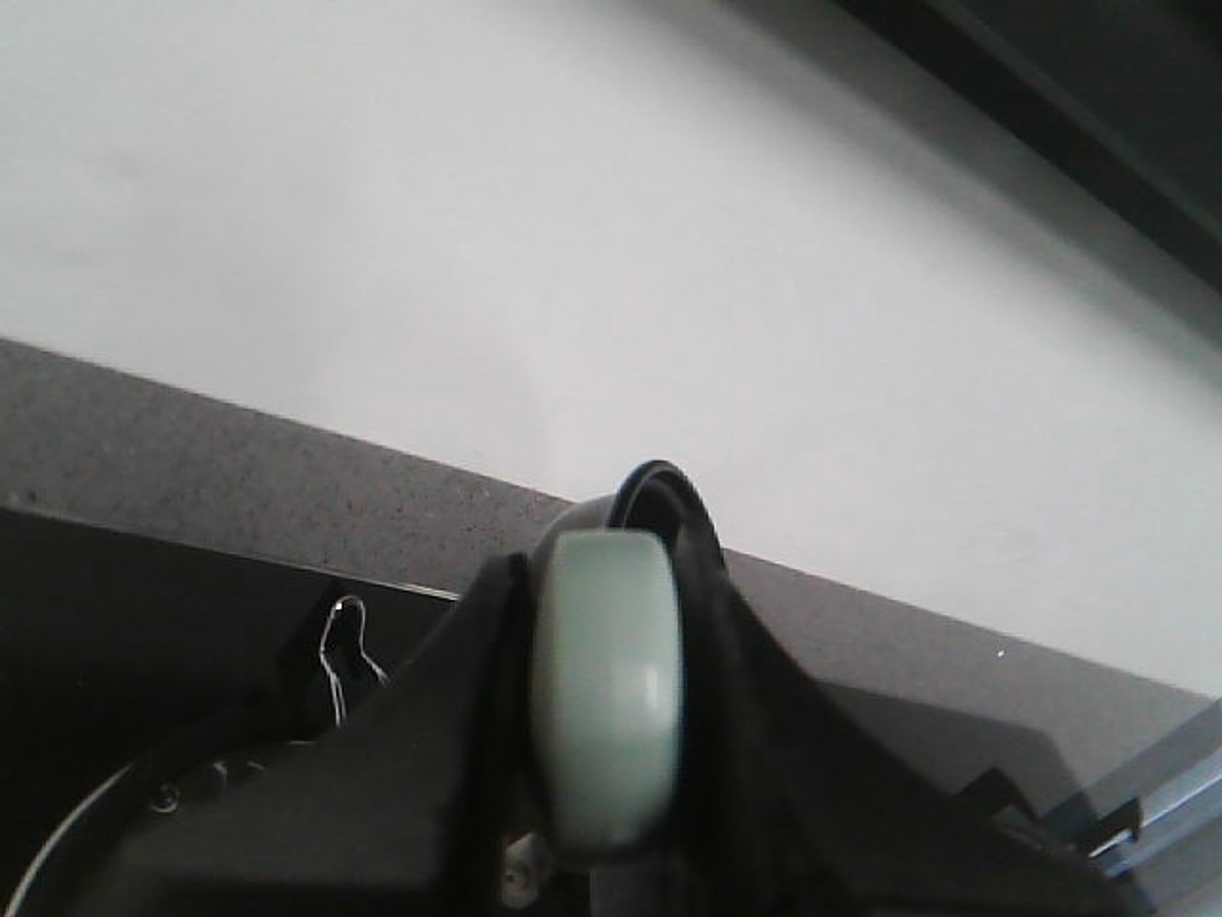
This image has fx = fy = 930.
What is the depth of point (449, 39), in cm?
36.9
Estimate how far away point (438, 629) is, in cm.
9.5
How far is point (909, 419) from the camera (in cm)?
59.4
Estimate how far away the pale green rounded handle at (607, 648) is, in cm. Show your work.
Actual span ≈ 3.3 cm
Endpoints: (607, 530), (607, 854)
Apparent span = 854 - 530 = 324 px
Depth = focal length * actual span / apparent span = 930 * 3.3 / 324 = 9.5 cm
